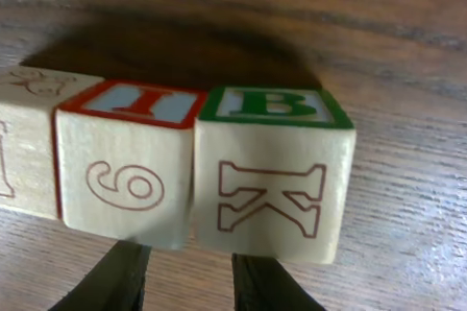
Does going left move the gripper toward the green block at [279, 106]? (yes/no)
No.
Toward the green block at [279, 106], how far does the cube at [275, 133] need to go in each camera direction: left/right, up/down, forward/back? Give it in centimetres. Use signs: + is left and up and forward.
[-0.4, +0.5, +1.1]
